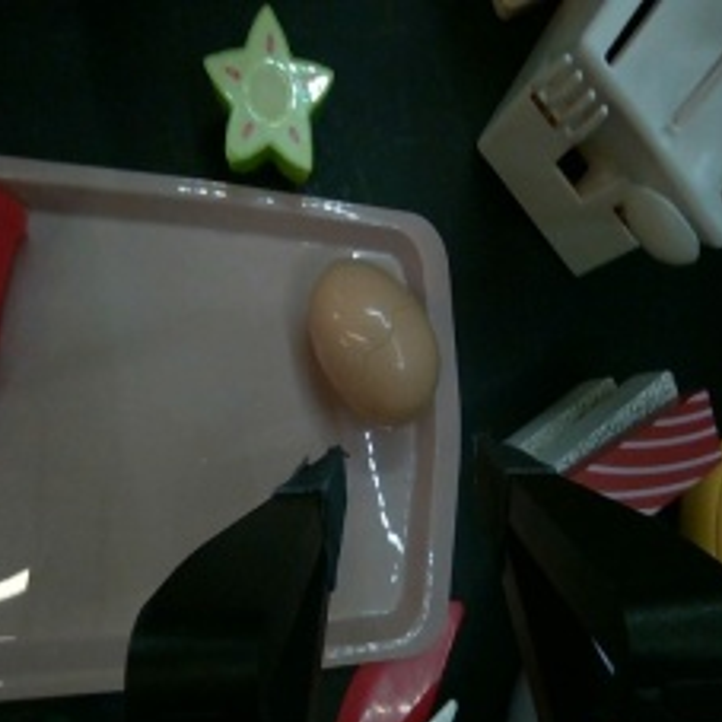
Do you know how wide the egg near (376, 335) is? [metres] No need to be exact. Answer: 0.05 m
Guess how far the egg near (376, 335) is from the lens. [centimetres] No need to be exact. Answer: 18 cm
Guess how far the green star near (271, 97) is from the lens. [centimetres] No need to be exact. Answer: 19 cm
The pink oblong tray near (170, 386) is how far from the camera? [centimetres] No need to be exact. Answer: 19 cm
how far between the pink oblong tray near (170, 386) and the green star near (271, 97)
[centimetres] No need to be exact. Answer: 9 cm
